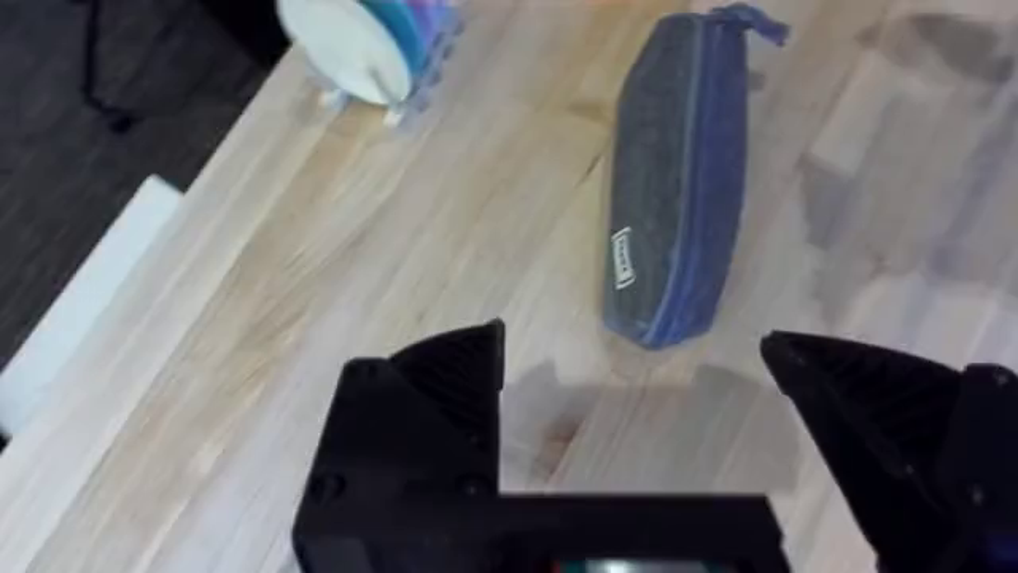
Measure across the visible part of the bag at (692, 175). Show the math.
Physical span ~ 9.3 cm
Edge pixels: (612, 156), (744, 188)
Apparent span = sqrt((744 - 612)**2 + (188 - 156)**2) = 136 px
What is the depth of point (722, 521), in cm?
10.0
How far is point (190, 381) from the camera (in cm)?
46.7
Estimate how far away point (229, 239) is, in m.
0.491
